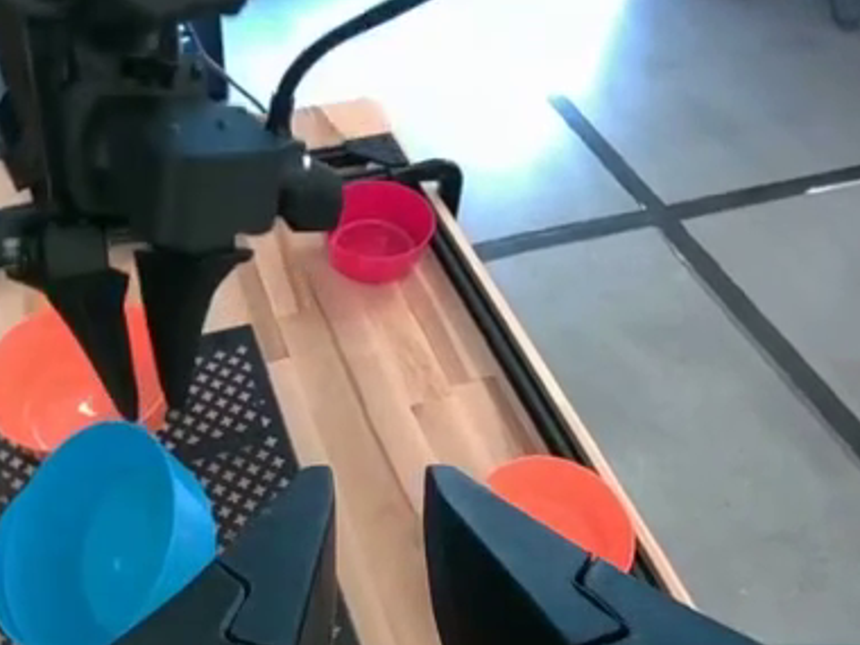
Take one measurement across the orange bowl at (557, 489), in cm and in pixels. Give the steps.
Physical span ~ 10.6 cm
Edges: (509, 461), (634, 539)
Span in the image = sqrt((634 - 509)**2 + (539 - 461)**2) = 147 px
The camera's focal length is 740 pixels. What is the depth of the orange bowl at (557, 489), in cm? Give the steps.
Depth = focal length * physical span / span in the image = 740 * 10.6 / 147 = 53.4 cm
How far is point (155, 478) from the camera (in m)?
0.41
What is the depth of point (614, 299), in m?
1.91
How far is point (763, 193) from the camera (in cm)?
218.6
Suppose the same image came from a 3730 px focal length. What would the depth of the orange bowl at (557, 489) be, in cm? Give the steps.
Depth = focal length * physical span / span in the image = 3730 * 10.6 / 147 = 269.0 cm
